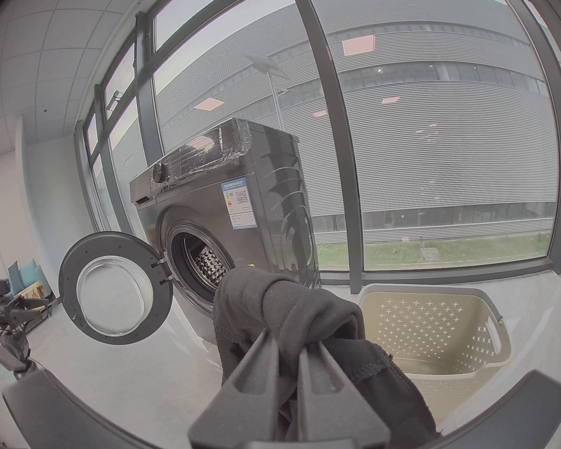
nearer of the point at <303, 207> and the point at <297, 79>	the point at <303, 207>
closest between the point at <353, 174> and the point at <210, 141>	the point at <210, 141>
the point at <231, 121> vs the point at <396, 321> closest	the point at <231, 121>
